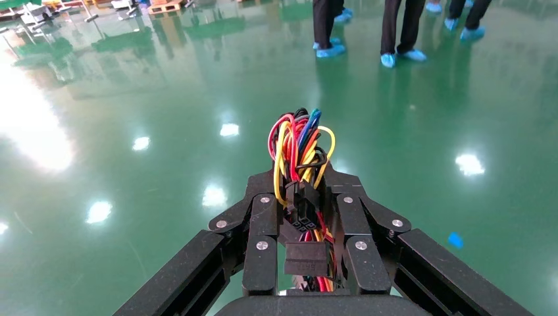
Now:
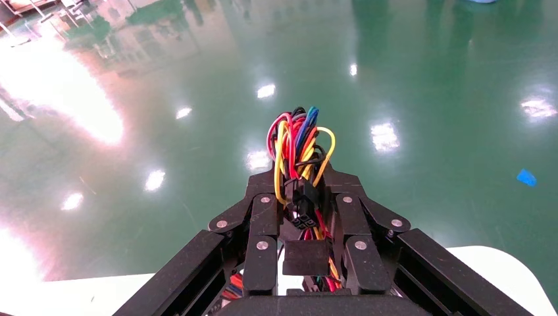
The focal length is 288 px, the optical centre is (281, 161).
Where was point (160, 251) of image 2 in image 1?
[102, 301]
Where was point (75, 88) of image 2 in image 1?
[22, 110]
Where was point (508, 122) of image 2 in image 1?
[445, 183]
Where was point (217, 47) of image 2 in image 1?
[184, 84]
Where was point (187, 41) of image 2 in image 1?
[154, 75]
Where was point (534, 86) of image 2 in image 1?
[465, 152]
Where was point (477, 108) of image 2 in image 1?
[420, 167]
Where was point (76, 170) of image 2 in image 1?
[10, 202]
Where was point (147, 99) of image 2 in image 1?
[105, 130]
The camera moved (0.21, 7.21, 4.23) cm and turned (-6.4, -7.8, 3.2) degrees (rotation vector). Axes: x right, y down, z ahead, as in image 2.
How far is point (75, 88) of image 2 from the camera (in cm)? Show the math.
Match in image 1: (22, 110)
Lens distortion: small
Without the rotation = (22, 110) rotated by (6.4, 7.8, -3.2) degrees = (78, 96)
Disparity in y = 96 - 88 = 8 px, too small to triangulate
Depth ~ 280.2 cm
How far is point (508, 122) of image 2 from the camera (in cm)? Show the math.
Match in image 1: (445, 183)
Lens distortion: small
Without the rotation = (445, 183) rotated by (6.4, 7.8, -3.2) degrees = (502, 140)
Disparity in y = 140 - 122 = 18 px
Pixels from centre = 140 - 161 = -21 px
Depth = (focal length * move down - pixels from centre * move ahead) / disparity = (288 * 7.21 - (-21) * 4.23) / 18 = (2076.48 - (-88.83)) / 18 = 2165.31 / 18 = 120.3 cm
